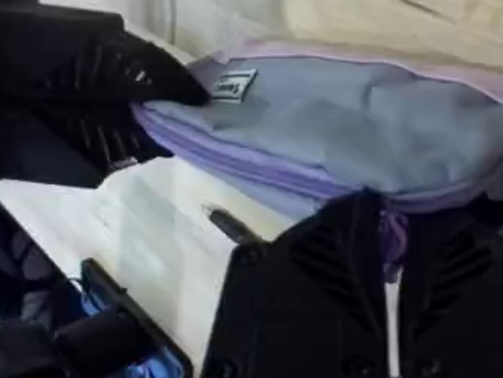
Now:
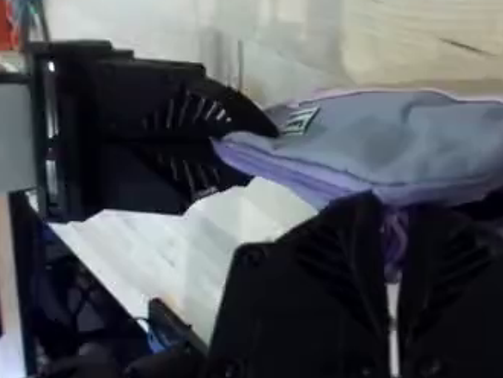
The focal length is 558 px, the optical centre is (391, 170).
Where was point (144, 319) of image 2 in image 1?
[77, 280]
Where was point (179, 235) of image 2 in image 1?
[111, 194]
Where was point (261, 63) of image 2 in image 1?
[194, 11]
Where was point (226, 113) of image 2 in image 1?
[146, 74]
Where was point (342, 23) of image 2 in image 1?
out of view
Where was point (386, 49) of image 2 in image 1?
[332, 4]
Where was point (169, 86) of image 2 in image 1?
[77, 39]
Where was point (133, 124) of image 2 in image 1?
[30, 79]
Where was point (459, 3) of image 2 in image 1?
out of view
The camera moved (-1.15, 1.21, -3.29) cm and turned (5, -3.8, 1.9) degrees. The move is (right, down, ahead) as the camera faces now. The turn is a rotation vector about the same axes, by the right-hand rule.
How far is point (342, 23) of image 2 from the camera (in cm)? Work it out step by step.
Same point in image 1: out of view, so can't triangulate
Depth by eye ~ 37.6 cm
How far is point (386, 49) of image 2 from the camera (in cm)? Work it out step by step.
Same point in image 1: (332, 4)
Lens distortion: small
Corrected for the turn = (332, 4) rotated by (-5, 3.8, -1.9) degrees = (366, 58)
Shift in x = 366 - 386 = -20 px
Pixels from centre = 366 - 391 = -25 px
Depth = (focal length * move right - pixels from centre * move ahead) / shift = (558 * (-1.15) - (-25) * (-3.29)) / (-20) = (-641.7 - 82.25) / (-20) = -723.95 / (-20) = 36.2 cm
